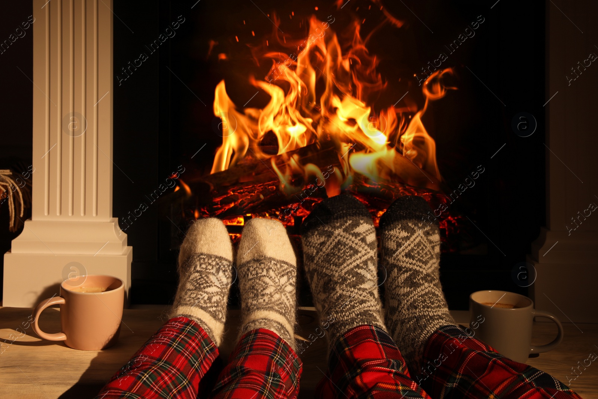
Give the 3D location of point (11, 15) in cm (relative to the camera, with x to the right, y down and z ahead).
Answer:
(-89, -57, 125)

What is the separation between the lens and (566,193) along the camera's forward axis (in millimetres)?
961

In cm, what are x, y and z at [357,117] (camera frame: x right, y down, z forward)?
(16, -22, 110)

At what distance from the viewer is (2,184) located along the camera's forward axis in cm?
102

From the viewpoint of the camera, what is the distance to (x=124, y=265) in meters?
1.01

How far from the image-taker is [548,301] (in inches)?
38.4

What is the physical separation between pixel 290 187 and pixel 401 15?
544mm

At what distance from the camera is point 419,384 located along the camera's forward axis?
693 mm

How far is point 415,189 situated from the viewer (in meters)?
1.10

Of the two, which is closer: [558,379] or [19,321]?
[558,379]

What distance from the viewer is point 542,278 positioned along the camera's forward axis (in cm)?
97

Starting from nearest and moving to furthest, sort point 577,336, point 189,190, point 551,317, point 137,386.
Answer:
point 137,386 → point 551,317 → point 577,336 → point 189,190

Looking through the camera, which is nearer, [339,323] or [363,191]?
[339,323]

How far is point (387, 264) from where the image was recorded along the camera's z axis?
3.03 feet

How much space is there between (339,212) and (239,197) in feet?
1.03

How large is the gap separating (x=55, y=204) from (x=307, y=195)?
64 cm

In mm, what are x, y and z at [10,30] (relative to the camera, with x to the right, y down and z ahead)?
(-898, -524, 1247)

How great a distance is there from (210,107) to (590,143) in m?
0.94

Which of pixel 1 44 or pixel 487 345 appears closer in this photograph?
pixel 487 345

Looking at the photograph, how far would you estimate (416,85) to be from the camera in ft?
3.56

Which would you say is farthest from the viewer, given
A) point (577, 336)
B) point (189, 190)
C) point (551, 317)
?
point (189, 190)

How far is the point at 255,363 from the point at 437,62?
0.89 meters

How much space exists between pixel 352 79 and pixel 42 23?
779 mm
